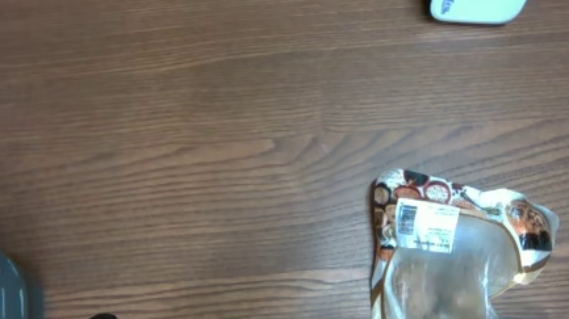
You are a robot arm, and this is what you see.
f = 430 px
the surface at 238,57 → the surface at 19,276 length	0.26 m
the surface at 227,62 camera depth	0.43 m
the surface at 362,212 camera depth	0.37 m
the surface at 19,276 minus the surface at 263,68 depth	-0.09 m
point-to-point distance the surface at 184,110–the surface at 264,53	0.10 m
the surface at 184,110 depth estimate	0.42 m
